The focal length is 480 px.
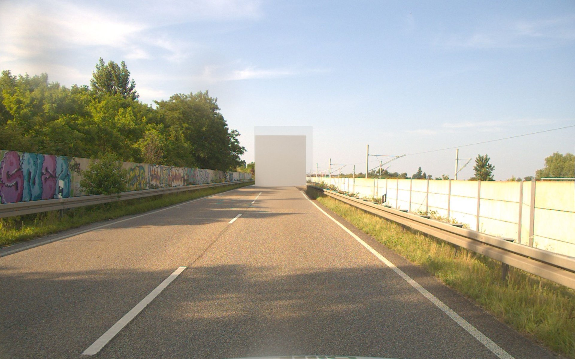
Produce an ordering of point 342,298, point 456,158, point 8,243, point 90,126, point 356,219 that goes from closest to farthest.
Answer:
point 342,298 → point 8,243 → point 356,219 → point 90,126 → point 456,158

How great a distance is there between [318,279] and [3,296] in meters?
4.23

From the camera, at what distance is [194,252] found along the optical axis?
9867 mm

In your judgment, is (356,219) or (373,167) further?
(373,167)

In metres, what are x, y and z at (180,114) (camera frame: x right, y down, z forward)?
(-13.39, -7.13, 58.04)

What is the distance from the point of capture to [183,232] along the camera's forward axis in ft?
42.8

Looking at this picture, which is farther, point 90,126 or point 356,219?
point 90,126

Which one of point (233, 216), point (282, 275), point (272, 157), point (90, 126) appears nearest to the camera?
point (282, 275)

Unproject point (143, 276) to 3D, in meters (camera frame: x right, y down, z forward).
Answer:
(-2.26, 1.45, 7.34)

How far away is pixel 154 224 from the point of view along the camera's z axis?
15.0 meters

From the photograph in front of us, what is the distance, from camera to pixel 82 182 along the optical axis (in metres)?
18.9

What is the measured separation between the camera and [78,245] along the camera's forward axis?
10.5 metres

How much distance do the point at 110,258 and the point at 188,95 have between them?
54.9 m

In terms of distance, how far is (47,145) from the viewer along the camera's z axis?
18119mm

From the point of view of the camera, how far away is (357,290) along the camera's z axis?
6.71 m

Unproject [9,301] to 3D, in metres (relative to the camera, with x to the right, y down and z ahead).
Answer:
(-3.38, 1.42, 5.77)

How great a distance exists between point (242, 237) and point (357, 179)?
53339mm

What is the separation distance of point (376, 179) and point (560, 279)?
54.9m

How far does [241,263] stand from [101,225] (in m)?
7.55

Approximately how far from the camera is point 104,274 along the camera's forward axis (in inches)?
294

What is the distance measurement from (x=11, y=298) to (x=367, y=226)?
10145mm

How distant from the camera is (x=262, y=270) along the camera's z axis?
7.92 meters

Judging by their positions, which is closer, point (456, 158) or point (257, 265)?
point (257, 265)
